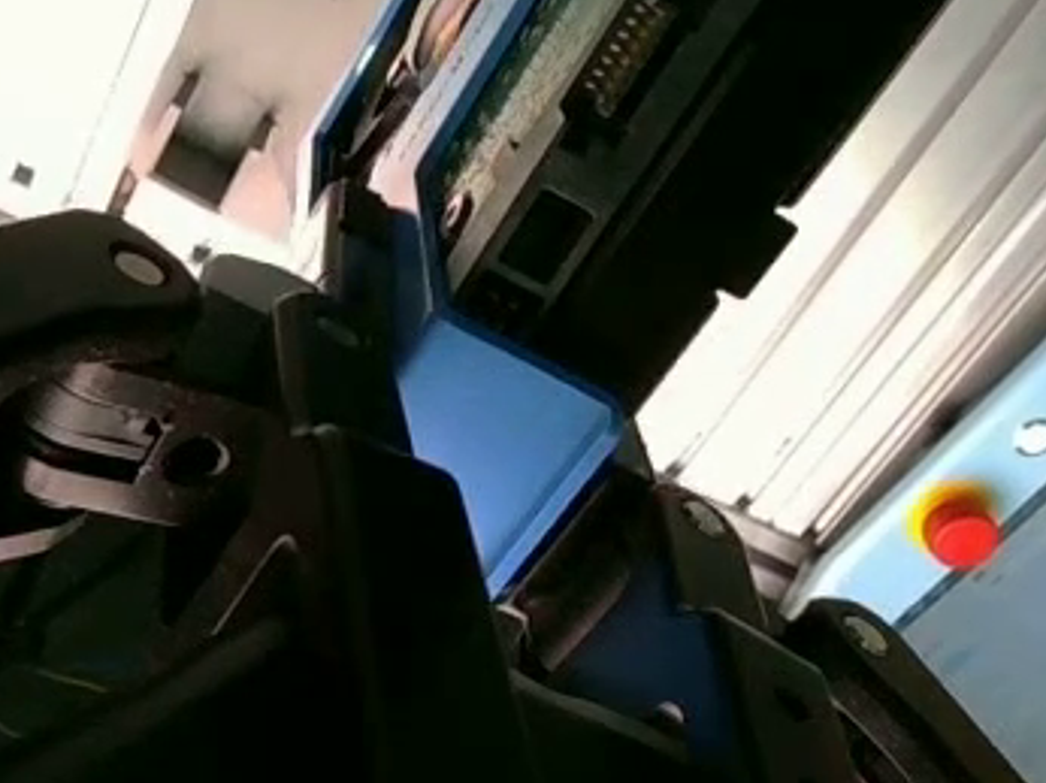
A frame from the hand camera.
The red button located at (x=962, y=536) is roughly 2.9 centimeters across.
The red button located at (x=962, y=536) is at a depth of 50.8 centimeters.
